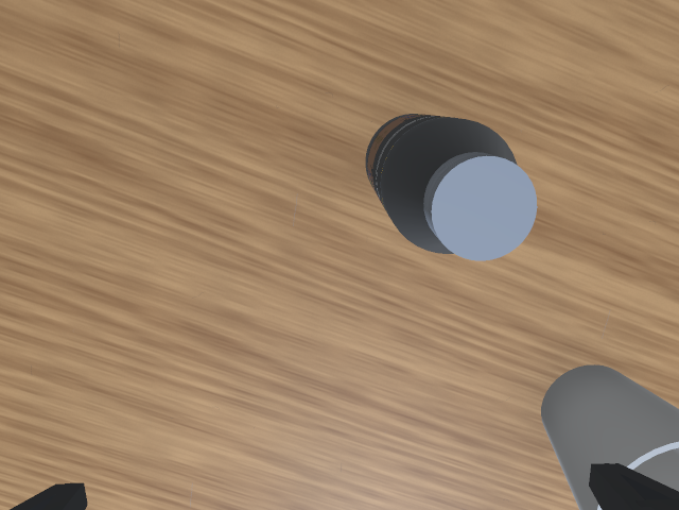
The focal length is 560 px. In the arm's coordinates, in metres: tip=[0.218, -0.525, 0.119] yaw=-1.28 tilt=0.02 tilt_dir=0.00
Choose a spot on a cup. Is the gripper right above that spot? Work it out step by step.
Cup: pixel (609, 428)
Going straight down, the gripper lands at: (329, 229)
Offset right in the image ≈ 0.126 m
Offset up in the image ≈ -0.082 m
Image right, in the arm's axes = (cos(yaw), sin(yaw)) = (cos(-1.28), sin(-1.28)) = (0.287, -0.958)
Image up, in the arm's axes = (-sin(yaw), cos(yaw)) = (0.958, 0.287)
Move = offset right * image right + offset up * image up = 0.126 * (0.287, -0.958) + (-0.082) * (0.958, 0.287) = (-0.042, -0.144) m
New position = tip + move = (0.218, -0.525) + (-0.042, -0.144) = (0.176, -0.669) m
Length of the move = sqrt((-0.042)^2 + (-0.144)^2) = 0.150 m
Lined up (within 0.02 m)? 0.150 >= 0.02, so no
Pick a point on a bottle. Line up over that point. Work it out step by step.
Bottle: pixel (454, 190)
Going straight down, the gripper lands at: (329, 229)
Offset right in the image ≈ 0.035 m
Offset up in the image ≈ 0.041 m
Image right, in the arm's axes = (cos(yaw), sin(yaw)) = (cos(-1.28), sin(-1.28)) = (0.287, -0.958)
Image up, in the arm's axes = (-sin(yaw), cos(yaw)) = (0.958, 0.287)
Move = offset right * image right + offset up * image up = 0.035 * (0.287, -0.958) + 0.041 * (0.958, 0.287) = (0.049, -0.022) m
New position = tip + move = (0.218, -0.525) + (0.049, -0.022) = (0.267, -0.547) m
Length of the move = sqrt(0.049^2 + (-0.022)^2) = 0.054 m
Lined up before moving (within 0.02 m)? 0.054 >= 0.02, so no
